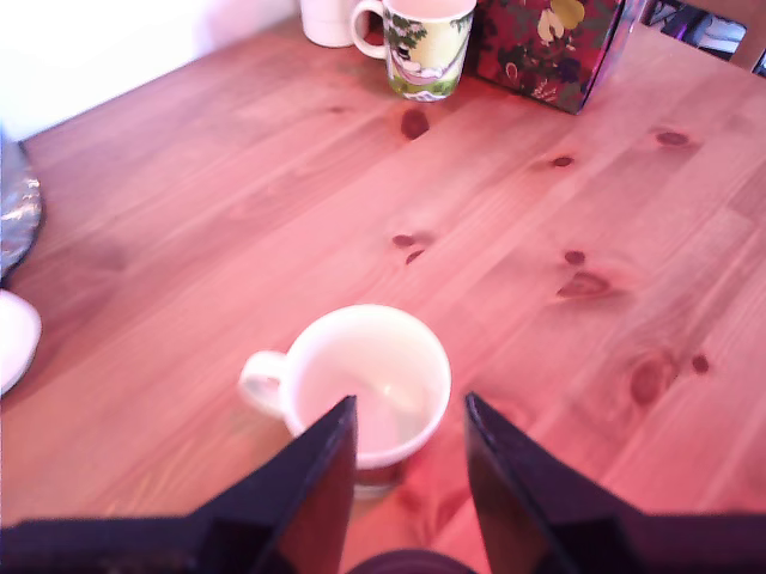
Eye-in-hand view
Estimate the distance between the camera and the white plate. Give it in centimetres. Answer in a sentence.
The image puts the white plate at a depth of 33.1 cm.
